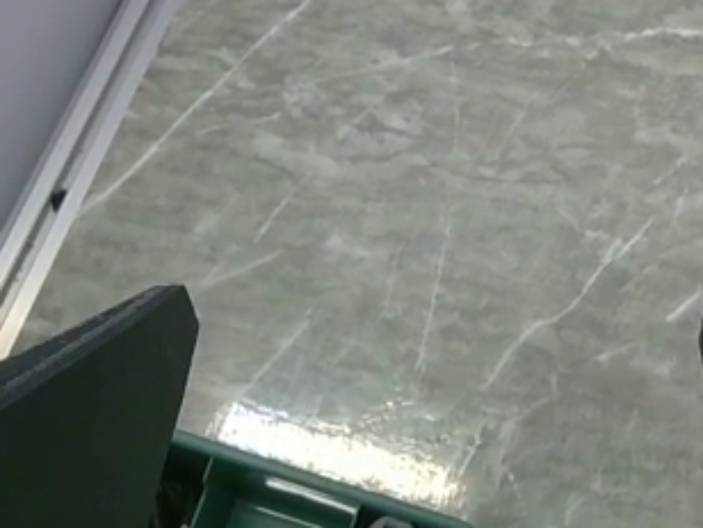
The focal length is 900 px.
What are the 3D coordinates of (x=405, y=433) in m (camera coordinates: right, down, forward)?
(0.027, 0.081, 0.437)

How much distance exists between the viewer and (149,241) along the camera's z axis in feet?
1.56

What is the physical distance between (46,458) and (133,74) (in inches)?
17.06

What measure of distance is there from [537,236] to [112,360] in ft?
1.21

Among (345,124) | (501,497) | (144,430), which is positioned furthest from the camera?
(345,124)

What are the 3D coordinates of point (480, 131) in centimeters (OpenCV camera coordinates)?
(7.2, -7.4, 49.1)

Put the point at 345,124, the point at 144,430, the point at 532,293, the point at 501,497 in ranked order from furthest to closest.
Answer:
the point at 345,124
the point at 532,293
the point at 501,497
the point at 144,430

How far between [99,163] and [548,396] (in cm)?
26.4

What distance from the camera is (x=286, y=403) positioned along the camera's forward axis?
1.458 feet

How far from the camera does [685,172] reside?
0.48 metres

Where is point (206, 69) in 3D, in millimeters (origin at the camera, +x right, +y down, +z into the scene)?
(-80, -109, 510)

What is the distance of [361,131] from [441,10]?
0.308ft

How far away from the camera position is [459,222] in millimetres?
473

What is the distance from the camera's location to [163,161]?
491 millimetres

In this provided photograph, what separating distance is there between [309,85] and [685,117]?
21.6 cm

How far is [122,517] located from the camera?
0.13 m

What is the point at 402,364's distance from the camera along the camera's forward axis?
44.8 centimetres

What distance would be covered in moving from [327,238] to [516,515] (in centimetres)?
16.7

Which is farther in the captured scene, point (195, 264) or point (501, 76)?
point (501, 76)

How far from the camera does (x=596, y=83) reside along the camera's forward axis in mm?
500

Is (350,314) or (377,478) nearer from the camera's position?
(377,478)

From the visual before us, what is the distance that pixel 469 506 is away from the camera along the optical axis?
1.392 feet

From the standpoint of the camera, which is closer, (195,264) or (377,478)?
(377,478)
